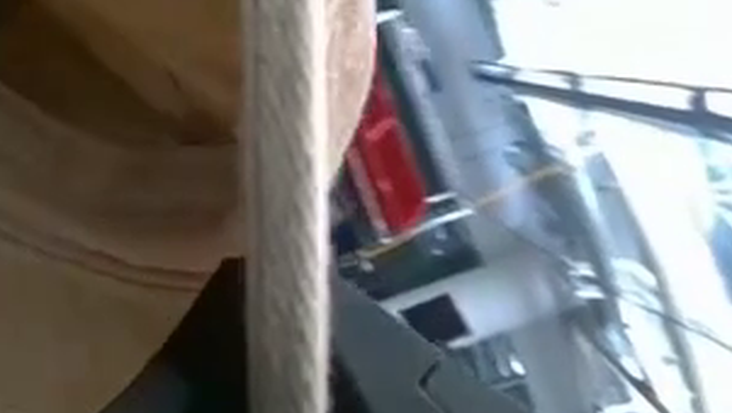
- Can you see whether the spot at pixel (280, 246) or the spot at pixel (662, 47) is farther from the camera?
- the spot at pixel (662, 47)
- For the log: distance between the spot at pixel (280, 246) and the spot at pixel (662, 47)?
- Estimated: 4.03 meters.
- I'd like the distance from the camera to the spot at pixel (587, 15).
- Approximately 4.18 meters.
